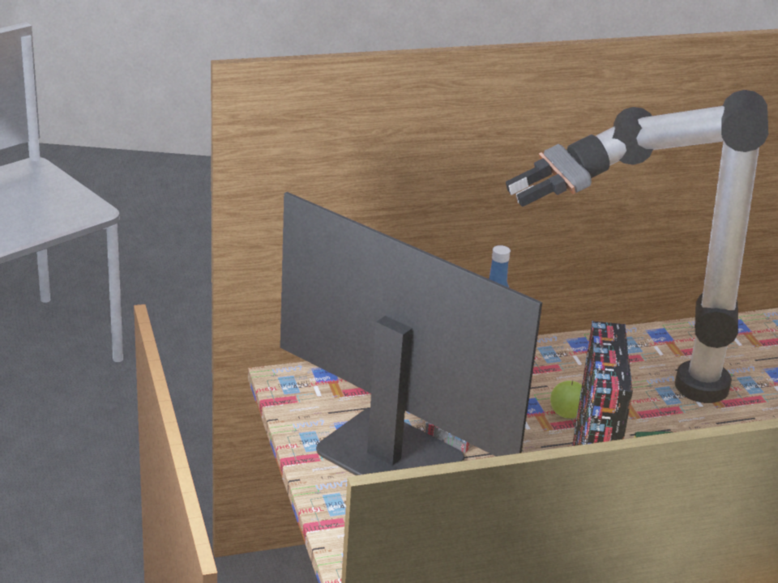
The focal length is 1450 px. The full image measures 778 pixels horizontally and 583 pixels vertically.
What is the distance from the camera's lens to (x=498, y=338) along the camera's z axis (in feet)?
7.391

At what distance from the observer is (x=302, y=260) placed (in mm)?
2458

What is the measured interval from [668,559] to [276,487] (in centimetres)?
127.6

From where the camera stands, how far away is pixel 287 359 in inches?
122.81

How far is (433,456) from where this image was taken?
2513mm

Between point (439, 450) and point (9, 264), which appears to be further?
point (9, 264)

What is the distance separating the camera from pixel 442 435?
2.553 metres

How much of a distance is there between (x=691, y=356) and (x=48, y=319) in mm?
2106

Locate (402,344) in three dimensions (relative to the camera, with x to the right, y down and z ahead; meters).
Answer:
(0.022, 0.086, 2.352)

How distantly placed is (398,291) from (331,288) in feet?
0.478

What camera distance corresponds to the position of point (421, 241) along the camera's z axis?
305.5 centimetres

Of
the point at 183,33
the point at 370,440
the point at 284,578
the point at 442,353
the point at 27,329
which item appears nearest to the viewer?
the point at 442,353

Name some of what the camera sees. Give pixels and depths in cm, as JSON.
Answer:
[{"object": "monitor", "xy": [404, 342], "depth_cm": 235.6}]

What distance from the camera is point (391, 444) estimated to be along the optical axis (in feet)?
8.085

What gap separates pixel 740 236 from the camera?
2549 millimetres

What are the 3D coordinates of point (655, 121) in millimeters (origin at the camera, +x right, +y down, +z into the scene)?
(474, -304, 2588)

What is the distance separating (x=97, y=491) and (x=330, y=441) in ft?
3.913

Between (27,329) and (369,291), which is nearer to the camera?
(369,291)
